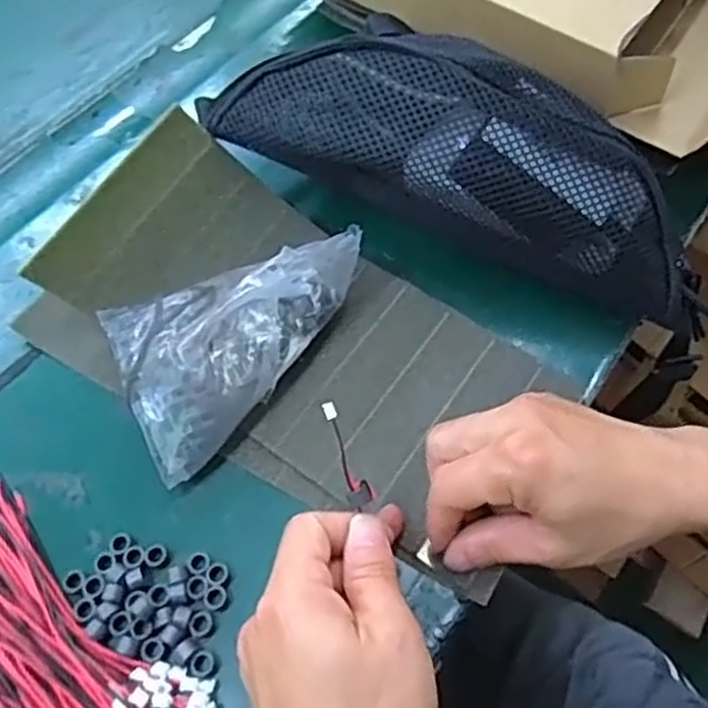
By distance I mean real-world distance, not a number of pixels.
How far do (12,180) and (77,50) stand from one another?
12.4cm

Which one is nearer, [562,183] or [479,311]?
[562,183]

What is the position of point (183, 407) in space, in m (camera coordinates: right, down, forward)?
(-0.079, 0.024, 0.371)

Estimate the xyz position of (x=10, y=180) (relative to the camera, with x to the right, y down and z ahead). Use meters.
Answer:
(-0.224, -0.116, 0.507)

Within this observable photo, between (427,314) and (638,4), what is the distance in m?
0.211

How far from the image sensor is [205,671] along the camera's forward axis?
0.353 meters

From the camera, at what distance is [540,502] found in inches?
12.27

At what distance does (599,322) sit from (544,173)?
0.093m

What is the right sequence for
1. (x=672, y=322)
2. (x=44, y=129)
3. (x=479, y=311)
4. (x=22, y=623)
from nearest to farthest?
(x=22, y=623) < (x=672, y=322) < (x=479, y=311) < (x=44, y=129)

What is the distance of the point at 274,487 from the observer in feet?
1.287

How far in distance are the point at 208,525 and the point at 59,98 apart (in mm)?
332

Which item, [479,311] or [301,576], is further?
[479,311]

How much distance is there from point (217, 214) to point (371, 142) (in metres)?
0.099

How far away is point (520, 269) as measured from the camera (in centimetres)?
43.6

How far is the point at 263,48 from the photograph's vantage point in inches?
21.84

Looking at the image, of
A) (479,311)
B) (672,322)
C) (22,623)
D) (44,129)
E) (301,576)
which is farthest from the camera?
(44,129)

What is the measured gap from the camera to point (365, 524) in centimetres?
33.1

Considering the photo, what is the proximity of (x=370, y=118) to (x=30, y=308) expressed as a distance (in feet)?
0.722

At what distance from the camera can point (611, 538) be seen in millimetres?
314

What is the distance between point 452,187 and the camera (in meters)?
0.408

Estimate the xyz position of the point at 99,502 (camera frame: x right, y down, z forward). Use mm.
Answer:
(-125, 71, 397)

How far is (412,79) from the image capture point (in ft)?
1.305

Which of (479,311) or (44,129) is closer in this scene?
(479,311)
